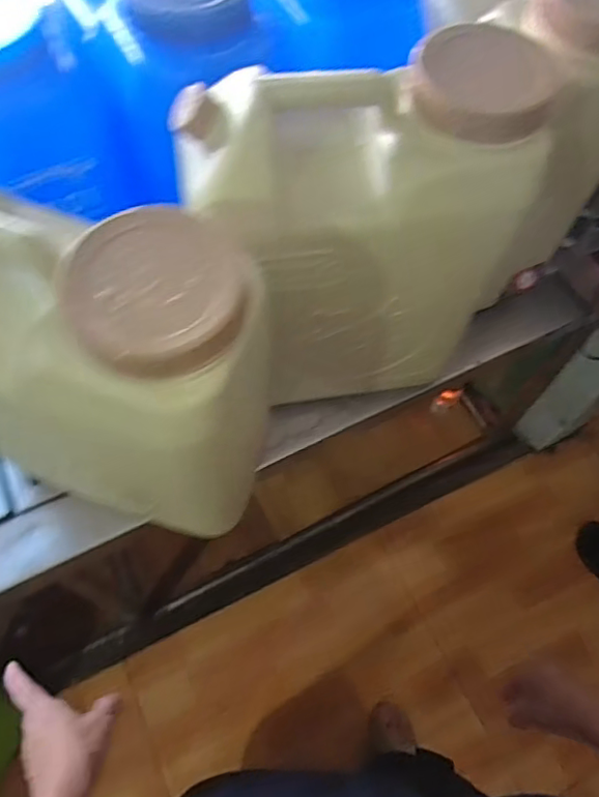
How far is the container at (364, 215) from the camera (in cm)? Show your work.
Edges: (175, 163), (547, 163)
True size ≈ 39.4 cm
Size in the image = 547 - 175 = 372 px
Focal length ≈ 590 px
Distance from the camera = focal length · true size / size in the image = 590 · 39.4 / 372 = 62.5 cm
